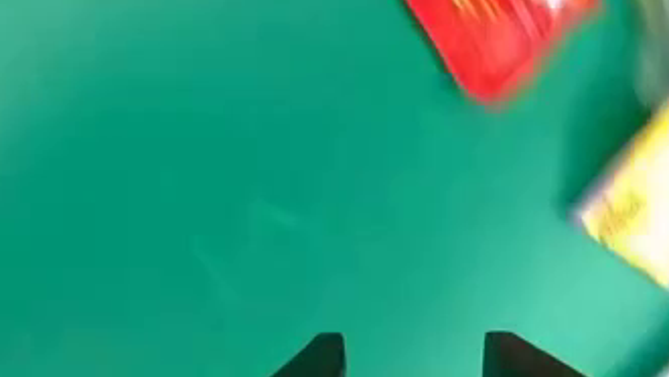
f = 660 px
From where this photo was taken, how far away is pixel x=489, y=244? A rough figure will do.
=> roughly 26 centimeters
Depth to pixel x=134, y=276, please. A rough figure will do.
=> roughly 21 centimeters
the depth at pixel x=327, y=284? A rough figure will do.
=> roughly 23 centimeters
